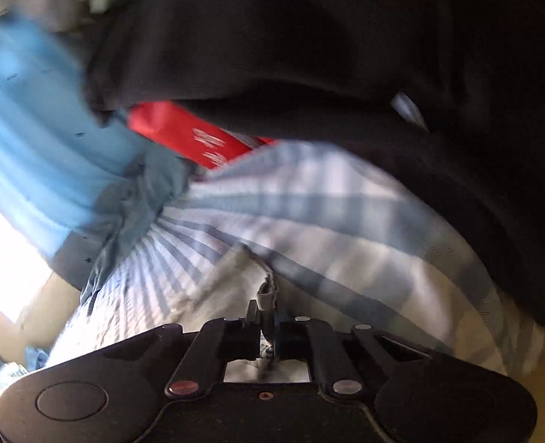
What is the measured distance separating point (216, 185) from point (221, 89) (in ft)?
0.890

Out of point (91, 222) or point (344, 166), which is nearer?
point (344, 166)

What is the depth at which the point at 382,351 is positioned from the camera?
0.069m

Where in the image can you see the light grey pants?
(267, 290)

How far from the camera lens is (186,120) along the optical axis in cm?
40.5

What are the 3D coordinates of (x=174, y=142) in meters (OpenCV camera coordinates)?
(-0.183, -0.150, 0.486)

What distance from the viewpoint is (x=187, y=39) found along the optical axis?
0.553 ft

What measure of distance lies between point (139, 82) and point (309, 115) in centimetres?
16.2

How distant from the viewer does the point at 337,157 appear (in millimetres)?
210

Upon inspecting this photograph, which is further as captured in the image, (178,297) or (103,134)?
(103,134)

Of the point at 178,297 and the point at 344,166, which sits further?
the point at 178,297

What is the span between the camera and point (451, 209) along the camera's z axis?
0.436 feet

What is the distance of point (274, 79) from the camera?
164 mm

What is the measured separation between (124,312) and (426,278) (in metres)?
0.509

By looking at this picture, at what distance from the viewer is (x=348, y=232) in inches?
7.01

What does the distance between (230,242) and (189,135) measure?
0.762 ft

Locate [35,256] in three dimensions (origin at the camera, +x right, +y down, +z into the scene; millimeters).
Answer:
(-1300, 162, 1100)

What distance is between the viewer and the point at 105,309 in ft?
1.985
